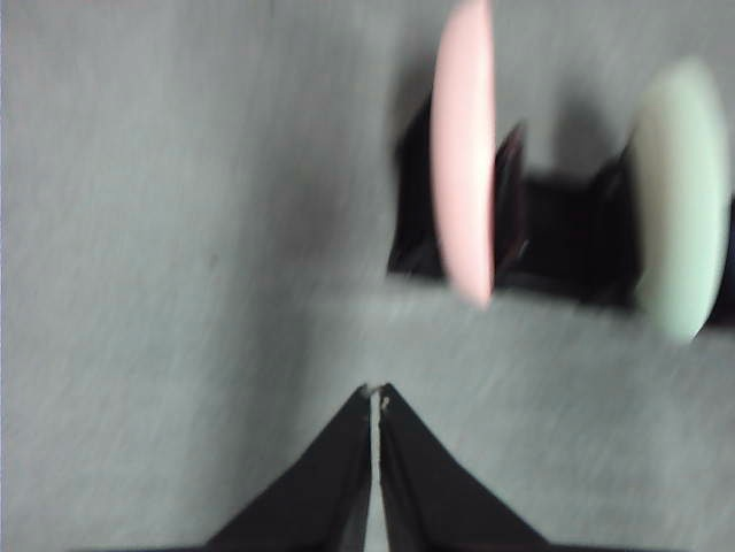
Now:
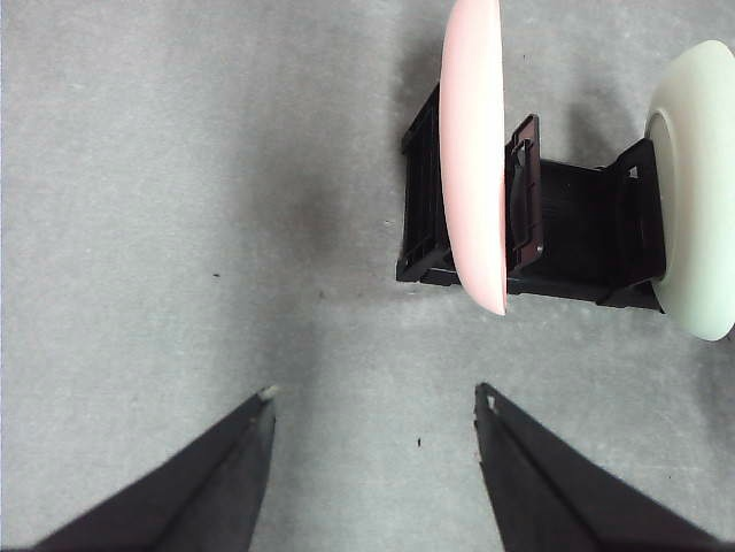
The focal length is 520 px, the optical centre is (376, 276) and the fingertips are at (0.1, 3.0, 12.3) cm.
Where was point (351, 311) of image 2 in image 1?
[344, 298]
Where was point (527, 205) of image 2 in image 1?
[514, 204]
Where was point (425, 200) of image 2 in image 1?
[417, 199]
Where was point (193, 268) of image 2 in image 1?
[192, 253]
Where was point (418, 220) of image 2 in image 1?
[410, 215]
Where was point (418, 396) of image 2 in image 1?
[406, 382]
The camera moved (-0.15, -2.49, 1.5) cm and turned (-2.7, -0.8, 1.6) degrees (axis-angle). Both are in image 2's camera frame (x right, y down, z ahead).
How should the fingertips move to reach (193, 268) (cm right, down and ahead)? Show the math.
Same point in image 1: (192, 253)
Lens distortion: small
With the camera's turn undone = (192, 253) rotated by (2.7, 0.8, -1.6) degrees = (199, 234)
Parallax in y = 234 - 268 = -34 px
Pixels from centre = 234 - 276 = -42 px
Depth = (focal length * move down - pixels from centre * move ahead) / parallax = (520 * (-2.49) - (-42) * 1.5) / (-34) = (-1294.8 - (-63)) / (-34) = -1231.8 / (-34) = 36.2 cm
Right of the camera = (x - centre x) * depth / focal length = (193 - 376) * 36.2 / 520 = -12.7 cm
Down from the camera = (y - centre y) * depth / focal length = (268 - 276) * 36.2 / 520 = -0.6 cm
From the fingertips = (right, down, depth) - fingertips = (-12.7, -0.6, 36.2) - (0.1, 3.0, 12.3) = (-12.8, -3.6, 23.9) cm
If I closed now, would that point be between the fingertips? no
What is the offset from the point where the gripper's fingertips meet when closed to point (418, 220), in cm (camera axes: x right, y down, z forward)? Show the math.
Same point in image 1: (410, 215)
Lens distortion: small
With the camera's turn undone = (410, 215) rotated by (2.7, 0.8, -1.6) degrees = (415, 189)
Parallax in y = 189 - 220 = -31 px
Pixels from centre = 189 - 276 = -87 px
Depth = (focal length * move down - pixels from centre * move ahead) / parallax = (520 * (-2.49) - (-87) * 1.5) / (-31) = (-1294.8 - (-130.5)) / (-31) = -1164.3 / (-31) = 37.6 cm
Right of the camera = (x - centre x) * depth / focal length = (418 - 376) * 37.6 / 520 = 3.0 cm
Down from the camera = (y - centre y) * depth / focal length = (220 - 276) * 37.6 / 520 = -4.0 cm
From the fingertips = (right, down, depth) - fingertips = (3.0, -4.0, 37.6) - (0.1, 3.0, 12.3) = (2.9, -7.0, 25.3) cm
If I closed now, would that point be between the fingertips? no
